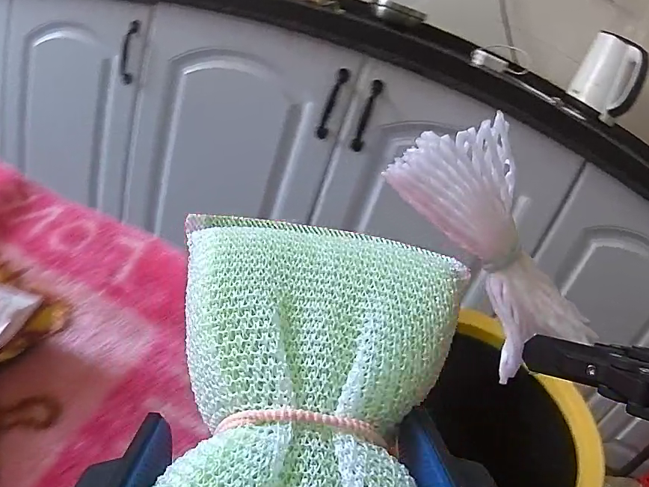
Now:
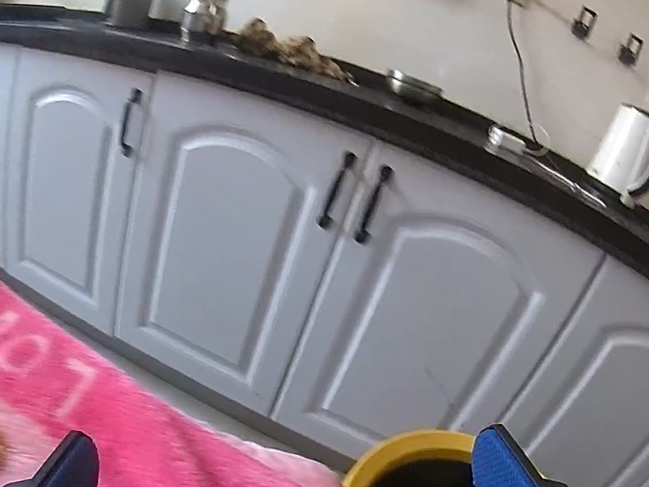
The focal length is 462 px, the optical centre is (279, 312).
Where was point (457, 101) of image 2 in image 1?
[440, 26]
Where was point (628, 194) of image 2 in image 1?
[607, 113]
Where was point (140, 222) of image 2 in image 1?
[143, 146]
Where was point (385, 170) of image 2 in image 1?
[377, 84]
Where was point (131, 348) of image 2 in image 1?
hidden
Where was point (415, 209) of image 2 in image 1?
[406, 118]
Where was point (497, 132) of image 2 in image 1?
[480, 54]
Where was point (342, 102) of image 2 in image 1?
[334, 23]
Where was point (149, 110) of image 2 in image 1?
[147, 40]
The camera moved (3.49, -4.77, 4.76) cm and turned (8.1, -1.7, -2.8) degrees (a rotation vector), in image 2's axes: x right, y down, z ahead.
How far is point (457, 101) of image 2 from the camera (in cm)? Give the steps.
In image 1: (440, 26)
Lens distortion: too large to triangulate
Depth ≈ 102.2 cm
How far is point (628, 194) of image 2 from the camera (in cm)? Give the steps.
In image 1: (607, 113)
Lens distortion: too large to triangulate
Depth ≈ 77.6 cm
